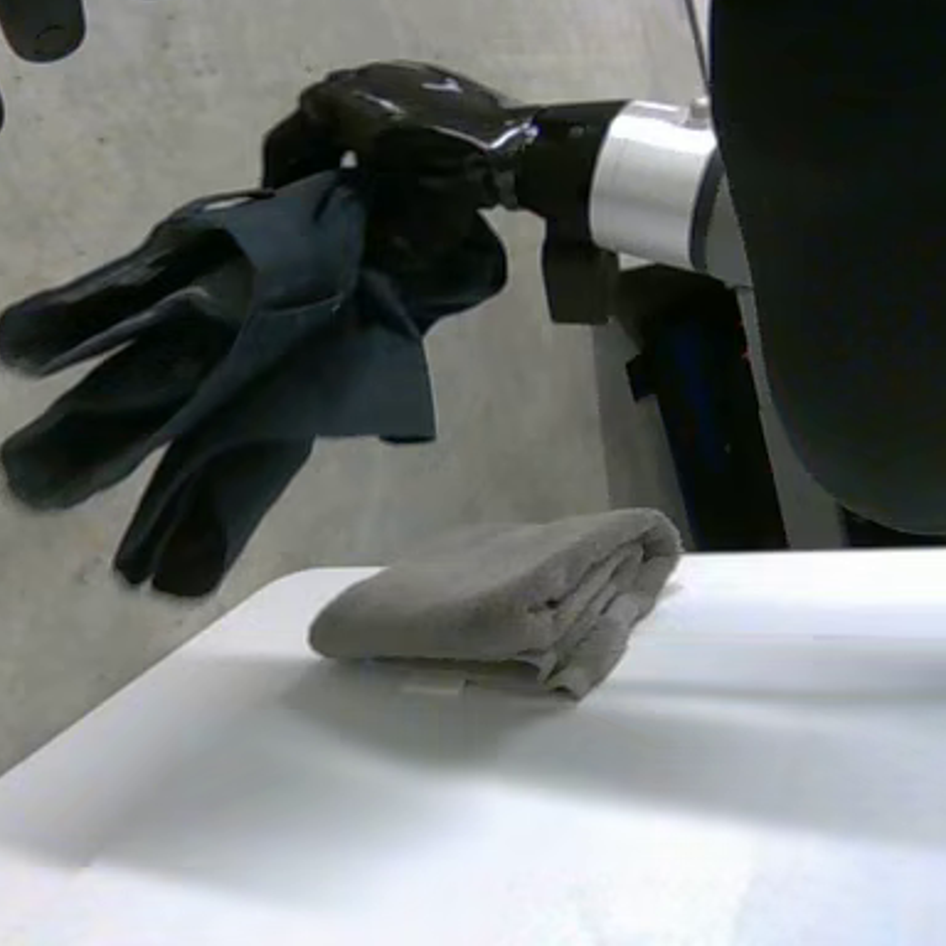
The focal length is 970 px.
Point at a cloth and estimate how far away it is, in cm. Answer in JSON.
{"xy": [540, 602], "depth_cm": 60.4}
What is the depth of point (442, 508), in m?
1.275
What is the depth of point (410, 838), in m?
0.510
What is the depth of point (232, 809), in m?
0.587
